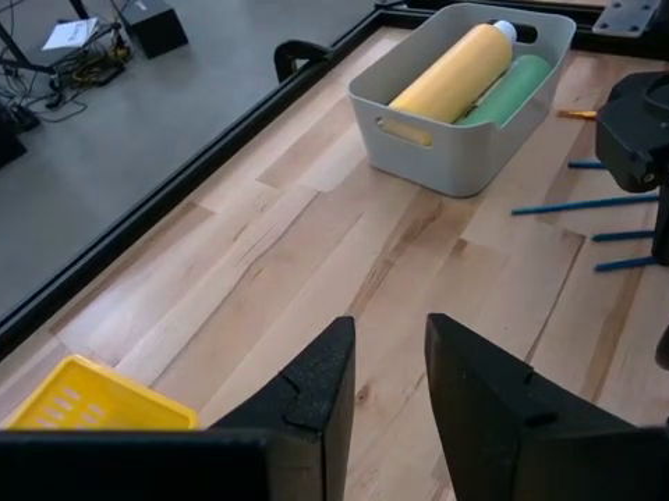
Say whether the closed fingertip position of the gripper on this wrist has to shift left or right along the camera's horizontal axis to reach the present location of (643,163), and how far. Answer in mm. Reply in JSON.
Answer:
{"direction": "right", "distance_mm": 143}

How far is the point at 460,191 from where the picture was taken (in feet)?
1.29

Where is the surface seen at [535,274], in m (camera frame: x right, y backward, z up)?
(0.151, -0.333, -0.018)

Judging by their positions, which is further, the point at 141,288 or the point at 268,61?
the point at 268,61

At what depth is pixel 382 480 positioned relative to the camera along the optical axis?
26.2 cm

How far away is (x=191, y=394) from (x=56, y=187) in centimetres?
221.3

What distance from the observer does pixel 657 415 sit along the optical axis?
0.26m

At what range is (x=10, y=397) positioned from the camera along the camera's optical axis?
352mm

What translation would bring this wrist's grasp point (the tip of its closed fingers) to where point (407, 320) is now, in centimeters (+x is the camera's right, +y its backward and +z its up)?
(4.0, -22.1, -3.1)

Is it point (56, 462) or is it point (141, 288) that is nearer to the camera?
point (56, 462)

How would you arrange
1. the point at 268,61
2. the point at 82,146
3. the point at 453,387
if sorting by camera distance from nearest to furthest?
the point at 453,387
the point at 82,146
the point at 268,61

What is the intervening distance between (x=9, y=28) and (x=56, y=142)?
1642mm

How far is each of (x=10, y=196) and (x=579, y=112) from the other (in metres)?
2.48

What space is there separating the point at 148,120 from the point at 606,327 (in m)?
2.50

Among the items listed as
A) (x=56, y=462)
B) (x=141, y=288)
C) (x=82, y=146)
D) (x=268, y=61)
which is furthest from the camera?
(x=268, y=61)

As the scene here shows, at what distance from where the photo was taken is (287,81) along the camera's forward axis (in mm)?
563

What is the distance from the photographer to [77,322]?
39.1 cm

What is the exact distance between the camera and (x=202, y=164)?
486 mm

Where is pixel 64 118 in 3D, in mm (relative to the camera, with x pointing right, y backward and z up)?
(-1518, -2580, 742)

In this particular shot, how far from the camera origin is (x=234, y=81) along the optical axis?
2.50m

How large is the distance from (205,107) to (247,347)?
7.419ft

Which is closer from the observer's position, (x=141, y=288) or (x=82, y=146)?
(x=141, y=288)

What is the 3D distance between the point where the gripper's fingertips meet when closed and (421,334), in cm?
22.0

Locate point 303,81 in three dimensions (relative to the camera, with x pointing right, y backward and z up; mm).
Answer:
(-39, -567, 211)

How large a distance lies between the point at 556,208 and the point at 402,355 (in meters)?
0.18

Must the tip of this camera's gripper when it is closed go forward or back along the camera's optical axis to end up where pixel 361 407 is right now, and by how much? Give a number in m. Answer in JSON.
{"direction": "forward", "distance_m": 0.185}

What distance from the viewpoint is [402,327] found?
32.7cm
